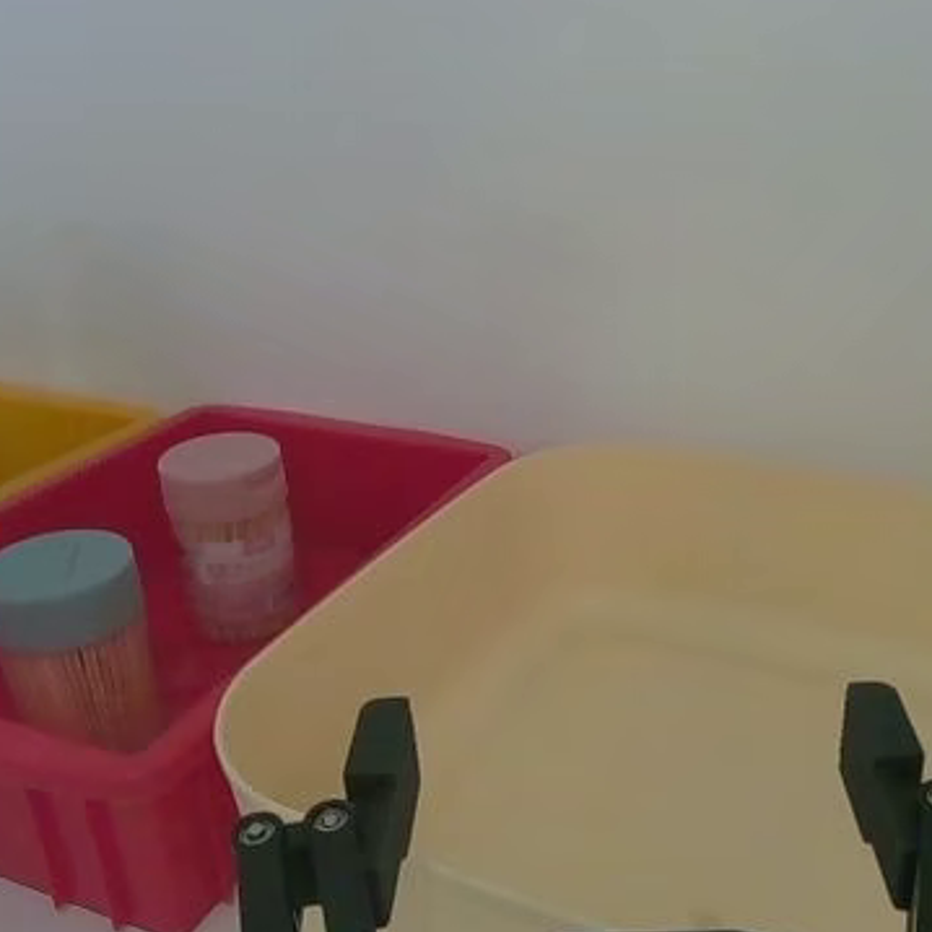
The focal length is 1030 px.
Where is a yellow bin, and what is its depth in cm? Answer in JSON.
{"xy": [9, 434], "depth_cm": 53.6}
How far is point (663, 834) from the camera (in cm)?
35.1
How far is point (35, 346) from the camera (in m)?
0.552
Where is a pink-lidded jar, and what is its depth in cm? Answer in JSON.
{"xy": [224, 481], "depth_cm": 40.7}
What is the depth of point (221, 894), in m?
0.314
